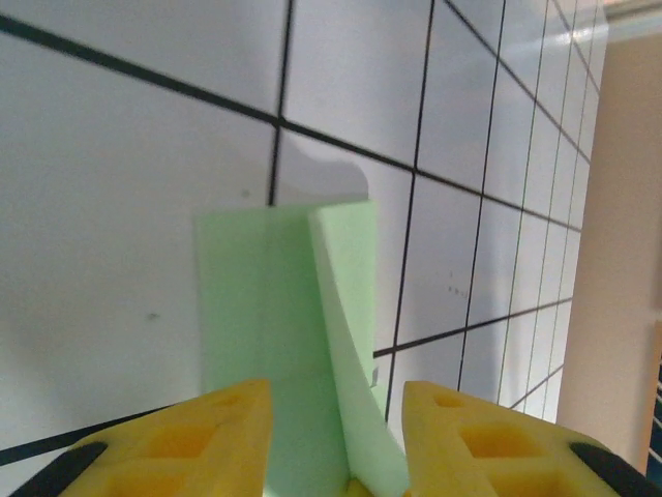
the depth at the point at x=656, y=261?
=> 586mm.
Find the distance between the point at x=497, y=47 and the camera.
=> 293mm.
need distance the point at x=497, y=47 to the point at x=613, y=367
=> 548mm.
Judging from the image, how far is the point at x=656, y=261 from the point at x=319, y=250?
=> 631mm.
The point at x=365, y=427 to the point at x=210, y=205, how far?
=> 131mm.
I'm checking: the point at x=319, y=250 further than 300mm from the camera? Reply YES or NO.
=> NO.
